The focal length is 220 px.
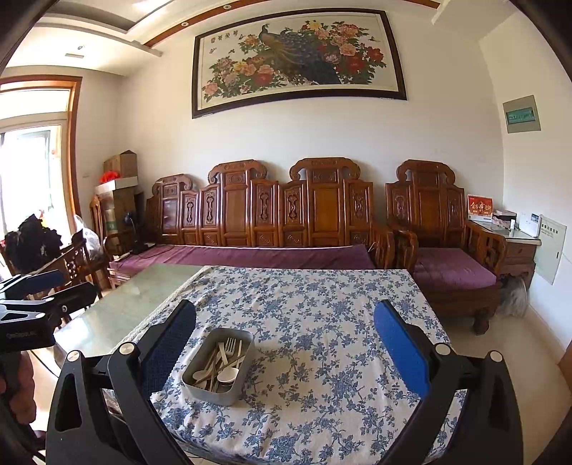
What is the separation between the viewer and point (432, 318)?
21.86 inches

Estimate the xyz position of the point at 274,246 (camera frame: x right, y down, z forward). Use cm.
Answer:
(-7.9, 4.2, 166.8)

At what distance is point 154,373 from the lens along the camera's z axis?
68 millimetres

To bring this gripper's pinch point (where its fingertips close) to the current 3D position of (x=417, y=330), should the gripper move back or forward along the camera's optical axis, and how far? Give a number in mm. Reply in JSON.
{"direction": "back", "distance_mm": 47}

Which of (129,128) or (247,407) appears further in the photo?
(129,128)

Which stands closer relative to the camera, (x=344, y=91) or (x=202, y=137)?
(x=344, y=91)

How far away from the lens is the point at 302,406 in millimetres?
358

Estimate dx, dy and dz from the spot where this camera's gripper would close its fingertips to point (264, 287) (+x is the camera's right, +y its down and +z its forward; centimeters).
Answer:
(-8.0, 14.6, 72.6)

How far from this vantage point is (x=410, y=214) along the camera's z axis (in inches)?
56.04

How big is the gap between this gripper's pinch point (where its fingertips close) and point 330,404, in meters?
0.387

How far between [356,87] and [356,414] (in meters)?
1.845

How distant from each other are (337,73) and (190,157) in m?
1.446

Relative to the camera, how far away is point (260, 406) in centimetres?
36.2

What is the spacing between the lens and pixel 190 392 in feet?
1.254

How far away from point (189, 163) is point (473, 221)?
249.4cm

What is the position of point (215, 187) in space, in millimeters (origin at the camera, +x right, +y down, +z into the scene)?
(-583, -452, 1752)

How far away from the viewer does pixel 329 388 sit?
39.8 cm

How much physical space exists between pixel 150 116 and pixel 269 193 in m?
1.607

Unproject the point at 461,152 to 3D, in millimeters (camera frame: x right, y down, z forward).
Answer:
(1434, -722, 1248)

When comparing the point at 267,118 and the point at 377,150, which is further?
the point at 267,118

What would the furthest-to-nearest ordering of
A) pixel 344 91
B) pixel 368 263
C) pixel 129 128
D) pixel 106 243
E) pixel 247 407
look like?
pixel 129 128 → pixel 106 243 → pixel 344 91 → pixel 368 263 → pixel 247 407

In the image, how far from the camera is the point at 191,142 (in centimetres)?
172.7

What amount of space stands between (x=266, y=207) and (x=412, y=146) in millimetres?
1239

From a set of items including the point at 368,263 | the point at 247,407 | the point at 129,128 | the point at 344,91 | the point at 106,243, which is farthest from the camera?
the point at 129,128

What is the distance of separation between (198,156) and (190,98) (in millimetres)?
604

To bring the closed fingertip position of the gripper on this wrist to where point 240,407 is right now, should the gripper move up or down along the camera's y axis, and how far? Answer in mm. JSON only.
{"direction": "down", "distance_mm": 311}

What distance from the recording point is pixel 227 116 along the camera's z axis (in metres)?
1.598
